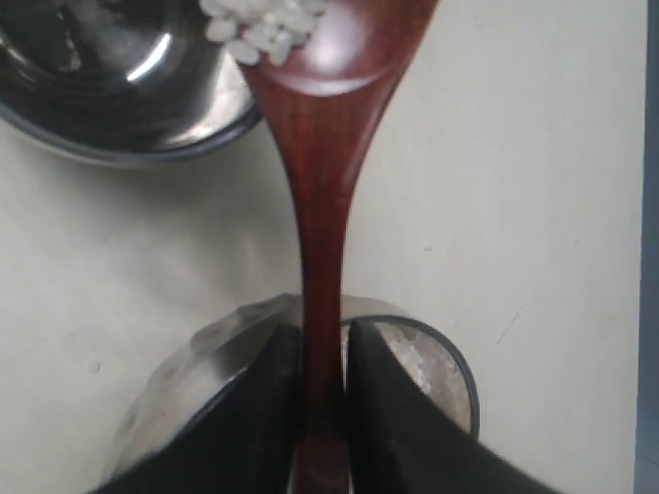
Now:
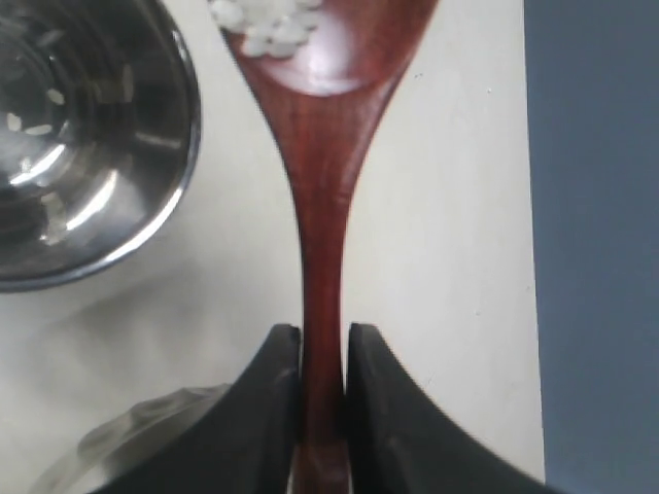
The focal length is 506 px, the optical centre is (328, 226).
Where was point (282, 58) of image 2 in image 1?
moved
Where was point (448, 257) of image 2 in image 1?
[548, 179]
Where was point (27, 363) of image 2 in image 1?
[141, 266]
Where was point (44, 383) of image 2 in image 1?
[157, 285]
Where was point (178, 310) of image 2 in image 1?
[274, 223]
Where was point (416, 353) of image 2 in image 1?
[508, 279]
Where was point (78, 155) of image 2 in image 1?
[180, 59]
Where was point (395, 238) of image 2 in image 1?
[492, 156]
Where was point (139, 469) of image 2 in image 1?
on the gripper
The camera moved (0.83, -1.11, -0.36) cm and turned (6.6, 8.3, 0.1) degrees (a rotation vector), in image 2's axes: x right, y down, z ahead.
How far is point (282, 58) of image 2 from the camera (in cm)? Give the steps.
In image 1: it moved, so can't triangulate
Estimated depth ≈ 8.7 cm
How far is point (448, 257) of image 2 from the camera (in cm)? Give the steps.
In image 1: (548, 179)
Lens distortion: small
With the camera's turn undone = (548, 179) rotated by (-6.6, -8.3, -0.1) degrees = (465, 238)
Disparity in y = 238 - 257 = -19 px
Pixels from centre = 238 - 226 = 12 px
Depth = (focal length · move down - pixels from centre · move ahead) / disparity = (506 · (-1.11) - 12 · (-0.36)) / (-19) = (-561.66 - (-4.32)) / (-19) = -557.34 / (-19) = 29.3 cm
